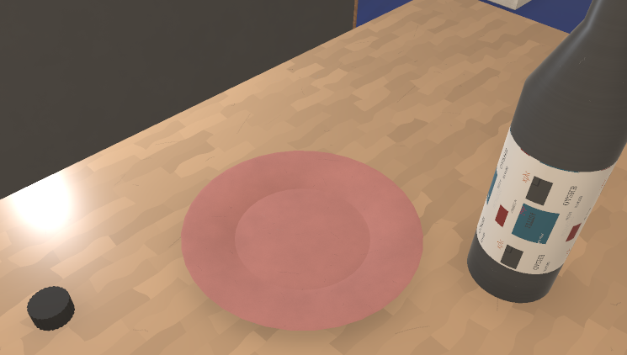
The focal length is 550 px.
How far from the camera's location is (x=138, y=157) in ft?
1.966

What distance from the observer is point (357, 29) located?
83.6 centimetres

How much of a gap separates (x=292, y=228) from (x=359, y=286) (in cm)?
9.3

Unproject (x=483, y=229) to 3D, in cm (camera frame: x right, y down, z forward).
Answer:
(14.2, 4.3, 45.5)

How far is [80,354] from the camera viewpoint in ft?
1.388

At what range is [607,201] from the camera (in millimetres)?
565

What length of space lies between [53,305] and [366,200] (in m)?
0.293

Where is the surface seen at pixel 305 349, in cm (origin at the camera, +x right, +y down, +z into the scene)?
(-0.6, 13.6, 43.0)

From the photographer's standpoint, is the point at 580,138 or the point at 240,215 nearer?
the point at 580,138

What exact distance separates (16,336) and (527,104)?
1.388 feet

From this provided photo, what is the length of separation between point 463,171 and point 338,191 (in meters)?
0.144

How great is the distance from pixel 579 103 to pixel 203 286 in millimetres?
313

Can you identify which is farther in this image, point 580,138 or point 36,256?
point 36,256

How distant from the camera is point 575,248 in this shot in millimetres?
515

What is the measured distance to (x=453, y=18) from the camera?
869 mm

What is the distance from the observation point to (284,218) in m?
0.531

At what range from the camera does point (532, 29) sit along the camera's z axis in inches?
33.38

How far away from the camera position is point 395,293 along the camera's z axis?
45.3cm

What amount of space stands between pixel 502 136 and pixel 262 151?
0.282 meters

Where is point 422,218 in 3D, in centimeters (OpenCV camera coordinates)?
(10.8, 4.0, 54.1)
